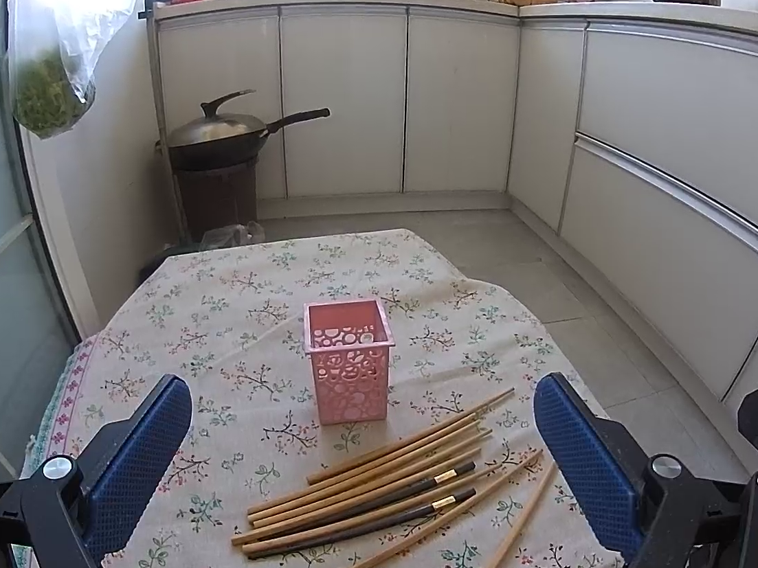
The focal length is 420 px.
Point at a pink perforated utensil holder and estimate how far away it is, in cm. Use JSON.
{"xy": [355, 382], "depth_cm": 37.3}
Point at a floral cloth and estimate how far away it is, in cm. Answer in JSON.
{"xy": [206, 316], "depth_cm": 54.2}
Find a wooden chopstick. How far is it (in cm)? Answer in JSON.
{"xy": [435, 524], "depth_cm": 29.3}
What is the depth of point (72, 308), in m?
0.51
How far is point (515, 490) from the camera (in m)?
0.32
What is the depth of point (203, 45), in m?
1.13
